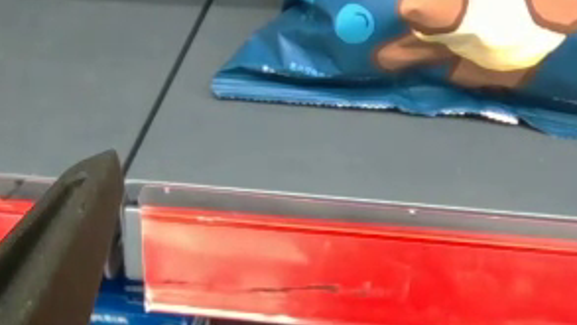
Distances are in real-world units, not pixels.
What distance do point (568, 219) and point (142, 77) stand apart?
0.19m

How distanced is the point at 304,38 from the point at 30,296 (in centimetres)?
20.1

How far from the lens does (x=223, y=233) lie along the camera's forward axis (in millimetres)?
236

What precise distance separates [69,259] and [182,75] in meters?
0.20

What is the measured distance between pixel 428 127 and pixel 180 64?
0.12m

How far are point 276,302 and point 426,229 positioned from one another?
64 mm

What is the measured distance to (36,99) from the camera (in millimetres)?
285

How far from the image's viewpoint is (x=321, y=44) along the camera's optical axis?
26.6cm

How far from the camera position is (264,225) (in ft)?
0.76

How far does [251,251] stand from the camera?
237 mm

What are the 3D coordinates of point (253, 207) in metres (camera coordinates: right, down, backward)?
(-0.013, 0.017, -0.237)

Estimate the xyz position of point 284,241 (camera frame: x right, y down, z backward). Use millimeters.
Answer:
(-1, 29, -233)

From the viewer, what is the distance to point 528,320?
0.23 metres

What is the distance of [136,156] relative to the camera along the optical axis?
25.3 cm

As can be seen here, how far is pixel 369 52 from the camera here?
25.6 centimetres

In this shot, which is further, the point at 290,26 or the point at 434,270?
the point at 290,26

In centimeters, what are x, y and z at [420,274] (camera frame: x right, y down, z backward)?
(4.8, 4.1, -23.1)

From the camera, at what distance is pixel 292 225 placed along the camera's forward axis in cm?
23.1

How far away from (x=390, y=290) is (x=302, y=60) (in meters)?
0.10
